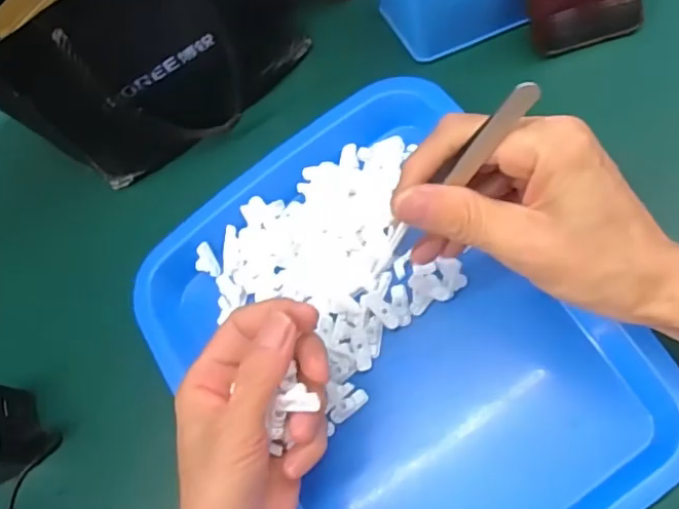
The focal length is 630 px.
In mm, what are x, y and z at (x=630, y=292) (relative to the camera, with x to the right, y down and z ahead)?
(112, 12, 226)

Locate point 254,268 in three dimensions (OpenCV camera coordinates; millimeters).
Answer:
(-51, 7, 376)

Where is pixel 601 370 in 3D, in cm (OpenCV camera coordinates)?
(14.4, 6.2, 32.2)

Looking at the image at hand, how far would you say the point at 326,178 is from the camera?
0.382 metres

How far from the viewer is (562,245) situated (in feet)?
0.747

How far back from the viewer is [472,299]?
342 millimetres

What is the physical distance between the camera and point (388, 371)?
1.119ft

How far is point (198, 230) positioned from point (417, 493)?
203mm

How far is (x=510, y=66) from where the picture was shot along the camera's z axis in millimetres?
398

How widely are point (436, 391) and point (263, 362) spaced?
110mm

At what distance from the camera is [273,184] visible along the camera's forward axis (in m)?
0.384

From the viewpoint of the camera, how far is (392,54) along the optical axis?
16.85 inches

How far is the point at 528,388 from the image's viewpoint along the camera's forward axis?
330 mm

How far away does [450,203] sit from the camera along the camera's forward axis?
244 millimetres
